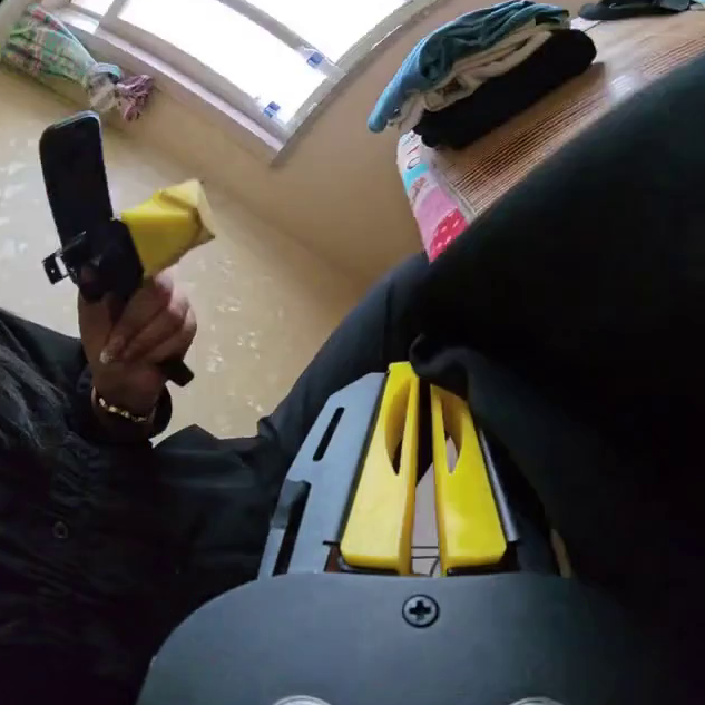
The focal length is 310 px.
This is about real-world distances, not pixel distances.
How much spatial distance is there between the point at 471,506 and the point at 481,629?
0.100 ft

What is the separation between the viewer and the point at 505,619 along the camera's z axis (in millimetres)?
34

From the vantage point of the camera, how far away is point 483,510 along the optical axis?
0.060 meters

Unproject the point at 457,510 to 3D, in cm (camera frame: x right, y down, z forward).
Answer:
(2.3, 3.6, 6.2)

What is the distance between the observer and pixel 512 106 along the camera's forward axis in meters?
0.355

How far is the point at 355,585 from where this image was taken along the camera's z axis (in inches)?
1.79

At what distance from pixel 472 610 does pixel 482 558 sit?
0.053 ft

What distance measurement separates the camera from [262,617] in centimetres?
4.2

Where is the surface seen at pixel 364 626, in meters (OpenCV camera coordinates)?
(0.000, 0.044, 0.039)

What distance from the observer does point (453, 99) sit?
1.271 ft

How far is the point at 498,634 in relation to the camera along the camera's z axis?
33 mm

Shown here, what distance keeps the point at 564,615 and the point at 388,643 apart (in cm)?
3.0

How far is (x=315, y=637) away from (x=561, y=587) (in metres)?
0.043

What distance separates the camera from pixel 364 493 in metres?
0.070

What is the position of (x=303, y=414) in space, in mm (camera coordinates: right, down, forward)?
(-63, 77, 387)

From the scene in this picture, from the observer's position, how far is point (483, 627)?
3.4cm

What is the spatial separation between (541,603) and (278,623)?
1.78 inches
